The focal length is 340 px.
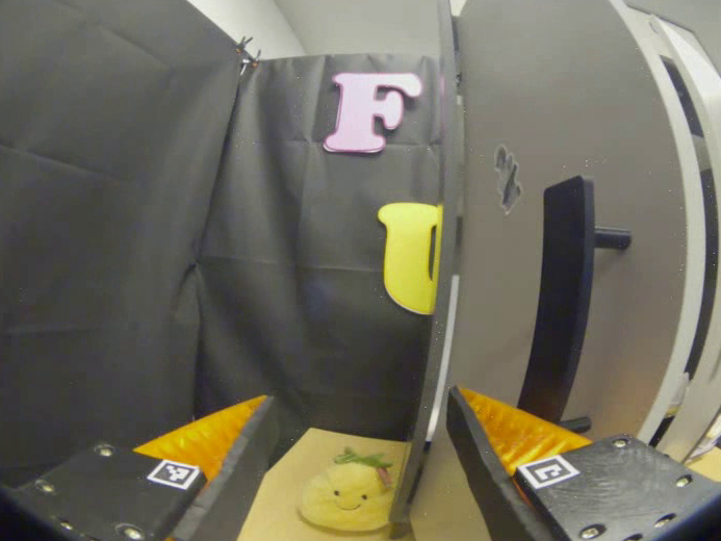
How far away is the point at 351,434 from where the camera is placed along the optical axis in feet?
3.511

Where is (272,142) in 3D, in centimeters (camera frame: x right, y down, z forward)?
(-32.2, -52.3, 109.0)

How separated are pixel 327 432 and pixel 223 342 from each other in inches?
20.07

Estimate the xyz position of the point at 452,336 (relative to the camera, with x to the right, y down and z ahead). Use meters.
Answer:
(0.111, 0.093, 0.391)

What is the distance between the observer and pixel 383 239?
1039 mm

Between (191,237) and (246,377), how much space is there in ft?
1.863

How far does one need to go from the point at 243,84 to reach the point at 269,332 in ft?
3.661

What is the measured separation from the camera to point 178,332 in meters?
0.942

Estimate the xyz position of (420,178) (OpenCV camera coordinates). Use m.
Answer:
(0.204, -0.346, 1.058)

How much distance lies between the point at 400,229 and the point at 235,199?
57.3cm

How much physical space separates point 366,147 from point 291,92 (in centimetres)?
42.0

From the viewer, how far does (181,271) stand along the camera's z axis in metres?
0.958

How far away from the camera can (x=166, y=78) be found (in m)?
0.763

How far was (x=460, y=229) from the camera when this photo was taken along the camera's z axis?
0.382 metres

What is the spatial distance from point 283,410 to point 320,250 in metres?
0.659

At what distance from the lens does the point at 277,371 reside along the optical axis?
3.459 ft

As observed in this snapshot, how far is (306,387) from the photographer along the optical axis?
1.056 metres

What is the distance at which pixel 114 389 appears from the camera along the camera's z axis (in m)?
0.688
